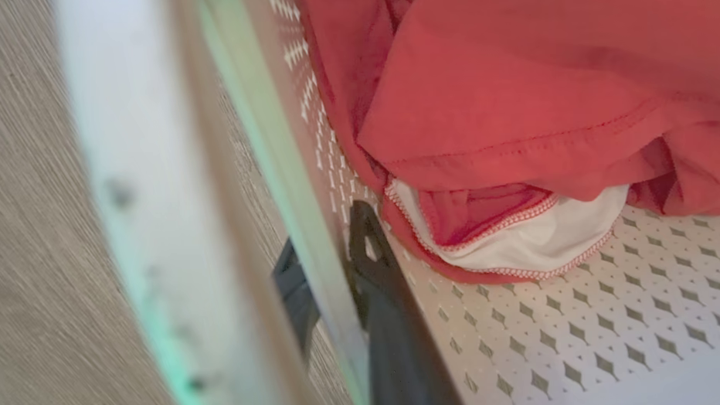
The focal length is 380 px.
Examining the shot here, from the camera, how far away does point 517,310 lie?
0.550ft

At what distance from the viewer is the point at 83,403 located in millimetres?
291

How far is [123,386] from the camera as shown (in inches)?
11.28

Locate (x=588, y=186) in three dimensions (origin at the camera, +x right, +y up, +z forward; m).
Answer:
(0.092, 0.007, 0.155)

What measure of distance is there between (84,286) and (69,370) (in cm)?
7.9

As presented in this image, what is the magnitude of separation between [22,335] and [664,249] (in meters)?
0.394

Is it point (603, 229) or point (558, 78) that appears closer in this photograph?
point (558, 78)

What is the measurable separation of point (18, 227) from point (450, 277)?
0.264 m

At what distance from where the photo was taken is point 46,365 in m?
0.274

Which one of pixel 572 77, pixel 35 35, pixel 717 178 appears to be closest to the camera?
pixel 572 77

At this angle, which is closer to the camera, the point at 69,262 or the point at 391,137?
the point at 391,137

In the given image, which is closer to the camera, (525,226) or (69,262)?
(525,226)

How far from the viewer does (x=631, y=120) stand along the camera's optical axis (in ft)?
0.450

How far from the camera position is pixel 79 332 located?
0.866 ft

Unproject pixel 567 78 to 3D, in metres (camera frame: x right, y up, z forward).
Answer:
(0.074, 0.044, 0.131)

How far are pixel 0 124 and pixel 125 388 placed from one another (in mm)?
205

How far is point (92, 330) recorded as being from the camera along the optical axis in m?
0.264

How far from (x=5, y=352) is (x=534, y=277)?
356 millimetres

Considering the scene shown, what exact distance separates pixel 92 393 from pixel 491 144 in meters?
0.335

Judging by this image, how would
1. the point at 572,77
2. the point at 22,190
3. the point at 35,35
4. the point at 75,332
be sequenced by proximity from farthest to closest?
the point at 75,332, the point at 22,190, the point at 35,35, the point at 572,77

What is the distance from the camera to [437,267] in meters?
0.177

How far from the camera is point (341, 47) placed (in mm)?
146

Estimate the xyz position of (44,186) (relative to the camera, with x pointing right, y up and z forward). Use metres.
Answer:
(-0.193, 0.009, 0.221)
